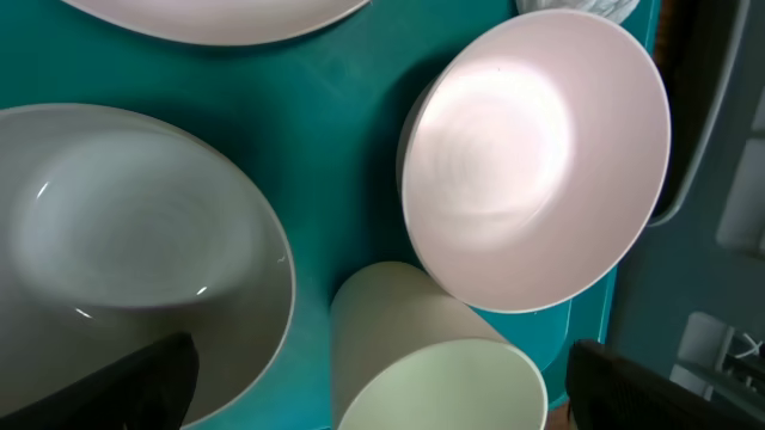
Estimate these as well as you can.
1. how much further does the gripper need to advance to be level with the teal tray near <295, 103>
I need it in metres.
around 0.098m
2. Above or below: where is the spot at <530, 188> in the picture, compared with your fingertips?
above
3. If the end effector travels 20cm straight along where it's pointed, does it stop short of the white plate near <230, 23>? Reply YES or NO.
NO
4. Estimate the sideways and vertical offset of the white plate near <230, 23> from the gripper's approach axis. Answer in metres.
0.056m left, then 0.074m up
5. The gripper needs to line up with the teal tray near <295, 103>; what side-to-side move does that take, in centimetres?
3.7cm left
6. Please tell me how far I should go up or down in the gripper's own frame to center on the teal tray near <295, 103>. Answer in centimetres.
4.3cm up
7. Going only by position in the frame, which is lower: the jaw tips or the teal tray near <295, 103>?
the jaw tips
